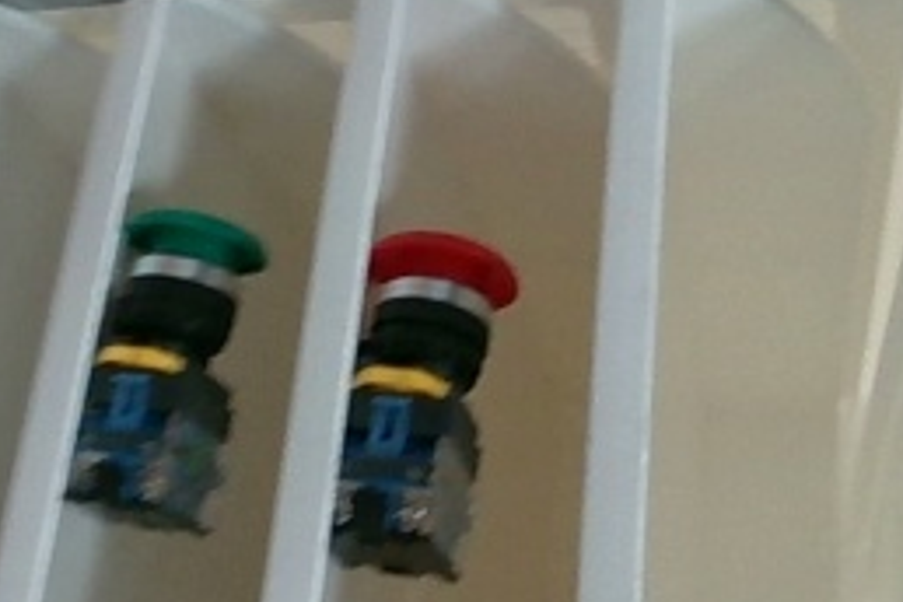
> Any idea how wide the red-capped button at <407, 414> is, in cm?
about 2.8 cm
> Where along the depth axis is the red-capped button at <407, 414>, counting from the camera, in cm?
about 30.1 cm
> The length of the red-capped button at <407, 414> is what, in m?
about 0.080 m
